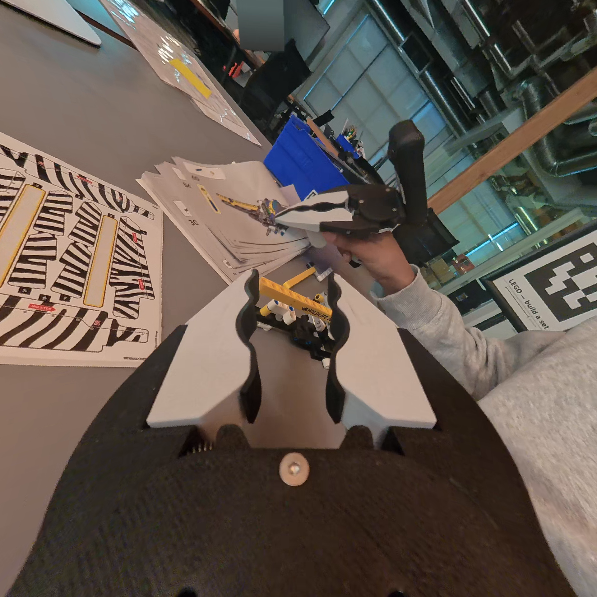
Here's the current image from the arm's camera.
Relative to the camera, is pixel 192,288 farther off than pixel 500,320? nope
Pixel 498,389 — depth? In metres, please. Roughly 0.287 m.
What's the spatial distance between pixel 211,225 and pixel 248,390? In metres, please. 0.216 m
Check which of pixel 248,390 and pixel 147,198 is farther from the camera. The farther one is pixel 147,198.
Say the depth of pixel 570,154. In metres, please. 2.980 m, roughly.
depth of pixel 211,225
In metres, please. Its depth is about 0.250 m.
